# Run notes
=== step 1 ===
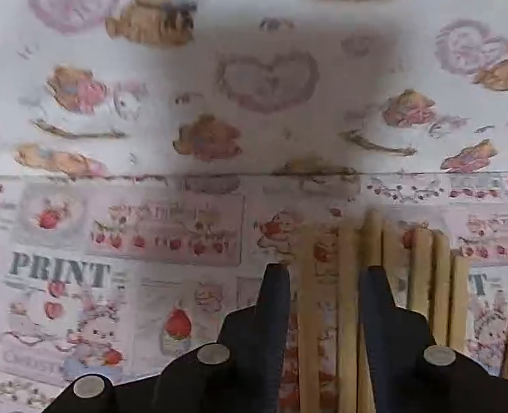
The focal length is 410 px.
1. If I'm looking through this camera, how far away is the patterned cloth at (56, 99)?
142 mm
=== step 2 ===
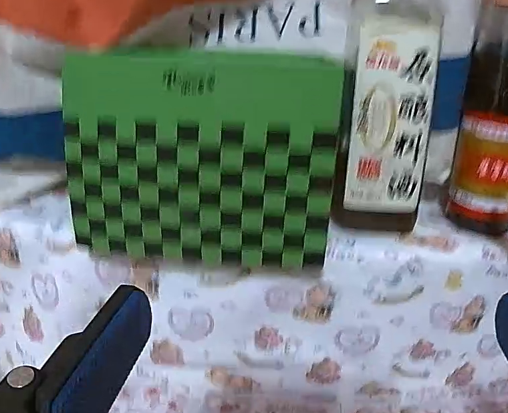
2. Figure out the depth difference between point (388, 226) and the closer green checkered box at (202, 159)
68 mm
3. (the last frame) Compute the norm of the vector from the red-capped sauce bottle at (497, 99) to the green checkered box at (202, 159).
223 mm
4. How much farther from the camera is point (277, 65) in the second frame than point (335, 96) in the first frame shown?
68 mm
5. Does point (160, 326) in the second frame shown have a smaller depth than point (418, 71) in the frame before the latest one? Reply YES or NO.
NO
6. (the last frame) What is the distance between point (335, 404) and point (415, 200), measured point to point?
188 mm
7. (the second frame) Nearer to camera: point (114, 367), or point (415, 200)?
Point (114, 367)
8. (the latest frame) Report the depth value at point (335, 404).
322 mm
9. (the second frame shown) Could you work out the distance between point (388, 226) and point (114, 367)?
258 mm
